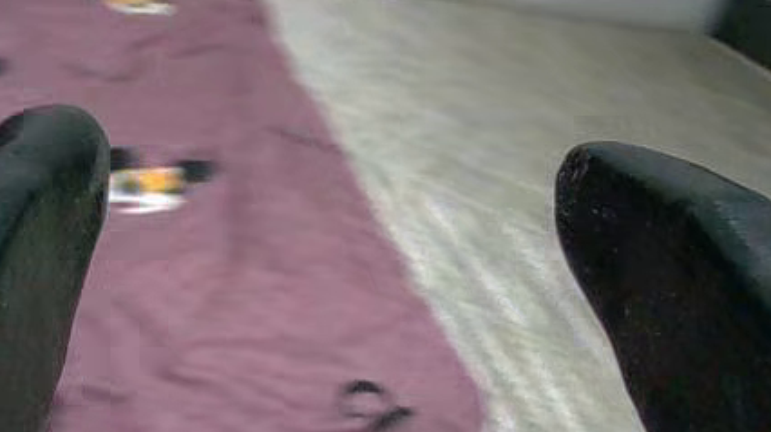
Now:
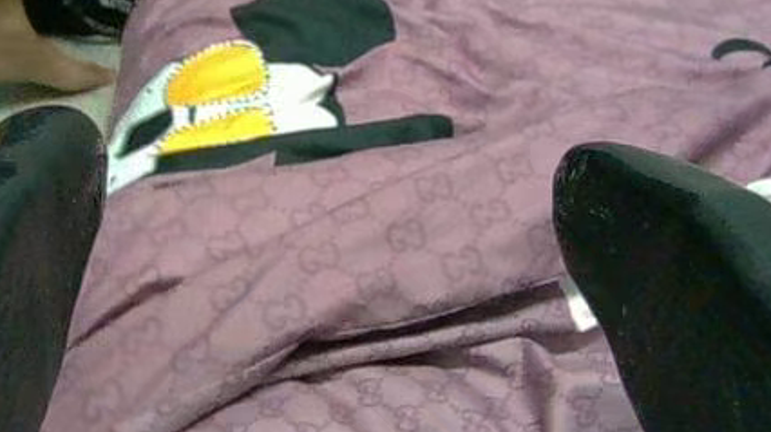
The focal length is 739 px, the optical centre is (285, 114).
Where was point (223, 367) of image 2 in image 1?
out of view
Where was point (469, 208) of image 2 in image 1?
out of view
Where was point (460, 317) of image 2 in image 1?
out of view
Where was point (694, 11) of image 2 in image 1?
[331, 342]
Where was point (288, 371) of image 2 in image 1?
out of view
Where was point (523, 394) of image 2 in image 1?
out of view
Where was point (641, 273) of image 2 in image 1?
on the gripper
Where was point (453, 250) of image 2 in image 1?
out of view
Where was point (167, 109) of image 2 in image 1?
out of view
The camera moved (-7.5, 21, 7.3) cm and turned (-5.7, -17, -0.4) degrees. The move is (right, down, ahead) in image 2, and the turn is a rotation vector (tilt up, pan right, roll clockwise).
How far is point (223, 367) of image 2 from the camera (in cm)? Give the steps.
In image 1: out of view, so can't triangulate
Depth ≈ 25.9 cm
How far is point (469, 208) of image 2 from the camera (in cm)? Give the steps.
In image 1: out of view, so can't triangulate
Depth ≈ 30.0 cm
